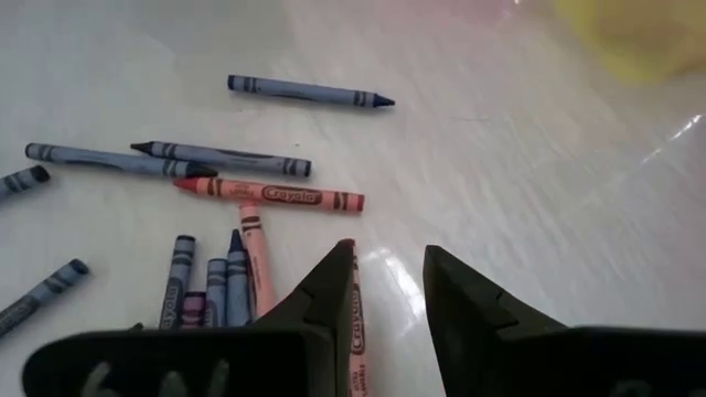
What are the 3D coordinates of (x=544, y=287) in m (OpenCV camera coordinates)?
(0.086, 0.040, 0.162)

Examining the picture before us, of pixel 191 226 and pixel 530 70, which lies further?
pixel 530 70

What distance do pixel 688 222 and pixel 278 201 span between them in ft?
0.680

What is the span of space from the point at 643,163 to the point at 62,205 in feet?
0.974

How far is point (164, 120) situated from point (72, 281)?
0.088 meters

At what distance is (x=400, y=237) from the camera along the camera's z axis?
0.169 m

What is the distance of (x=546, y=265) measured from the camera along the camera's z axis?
165 millimetres

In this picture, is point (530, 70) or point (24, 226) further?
point (530, 70)

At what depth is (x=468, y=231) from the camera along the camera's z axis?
17.1 centimetres

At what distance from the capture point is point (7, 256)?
15.7cm

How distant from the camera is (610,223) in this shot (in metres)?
0.174

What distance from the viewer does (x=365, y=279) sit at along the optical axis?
16.2 centimetres

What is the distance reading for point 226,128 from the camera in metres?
0.188

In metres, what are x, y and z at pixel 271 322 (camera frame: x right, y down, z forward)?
(-0.014, 0.021, 0.060)

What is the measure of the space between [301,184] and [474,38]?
0.497ft

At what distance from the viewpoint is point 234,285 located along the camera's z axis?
0.496 ft

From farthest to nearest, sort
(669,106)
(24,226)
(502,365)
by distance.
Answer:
(669,106), (24,226), (502,365)
